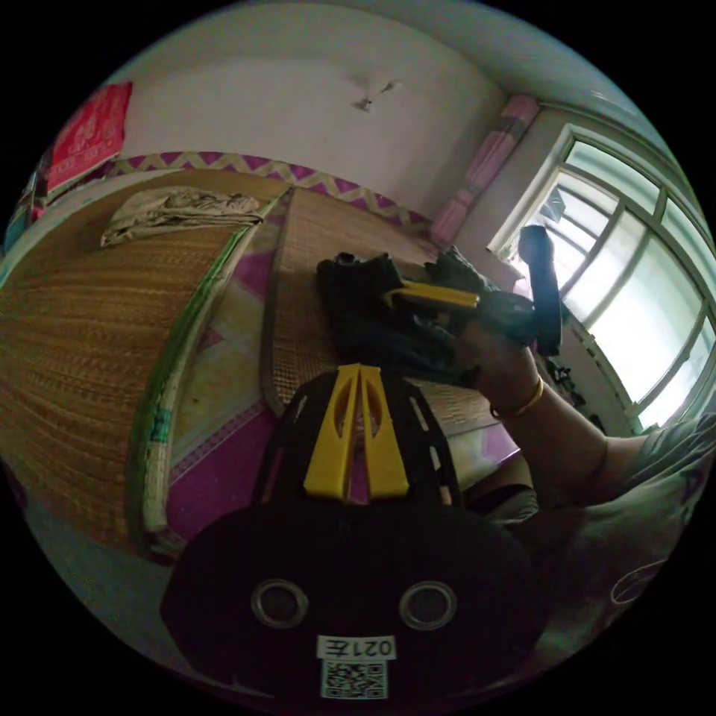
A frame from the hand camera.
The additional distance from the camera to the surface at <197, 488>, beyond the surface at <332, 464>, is 98 millimeters.
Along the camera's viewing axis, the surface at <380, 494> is 61 millimeters out.
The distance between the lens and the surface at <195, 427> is 208 millimeters.
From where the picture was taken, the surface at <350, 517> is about 49 millimeters away.
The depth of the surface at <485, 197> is 1735 millimeters.
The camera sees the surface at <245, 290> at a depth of 410 millimeters.
